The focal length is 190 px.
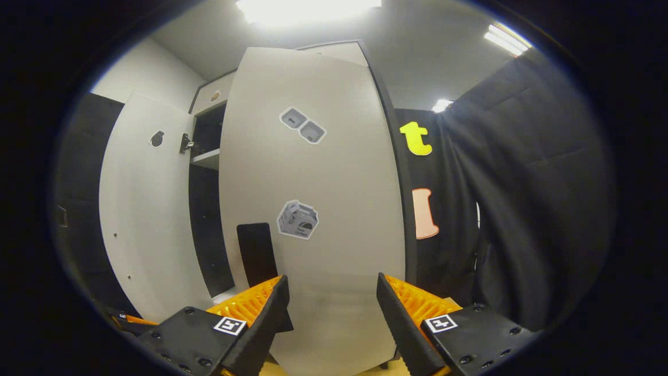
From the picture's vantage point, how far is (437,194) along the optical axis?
0.960 metres

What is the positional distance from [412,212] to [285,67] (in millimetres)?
386

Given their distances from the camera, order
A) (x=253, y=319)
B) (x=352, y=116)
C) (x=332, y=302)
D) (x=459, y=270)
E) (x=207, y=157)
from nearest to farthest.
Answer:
(x=253, y=319) → (x=332, y=302) → (x=352, y=116) → (x=207, y=157) → (x=459, y=270)

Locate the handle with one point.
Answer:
(256, 254)

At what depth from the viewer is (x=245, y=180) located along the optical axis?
0.229m

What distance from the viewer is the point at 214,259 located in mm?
414

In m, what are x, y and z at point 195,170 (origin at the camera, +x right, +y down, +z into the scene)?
(-0.383, -0.063, 0.403)

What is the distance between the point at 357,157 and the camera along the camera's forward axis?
0.846ft

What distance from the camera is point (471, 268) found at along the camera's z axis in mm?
726

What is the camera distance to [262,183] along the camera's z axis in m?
0.232

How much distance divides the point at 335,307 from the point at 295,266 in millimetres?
101

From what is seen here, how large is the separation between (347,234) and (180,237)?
39.6 cm

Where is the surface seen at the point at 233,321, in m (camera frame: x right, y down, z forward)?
(-0.050, 0.073, 0.057)

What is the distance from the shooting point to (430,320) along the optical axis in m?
0.058

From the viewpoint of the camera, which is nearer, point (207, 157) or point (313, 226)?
point (313, 226)

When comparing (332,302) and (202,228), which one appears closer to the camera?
(332,302)

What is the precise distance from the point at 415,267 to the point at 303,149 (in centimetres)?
26.9

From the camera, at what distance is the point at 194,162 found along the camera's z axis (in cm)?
39.1
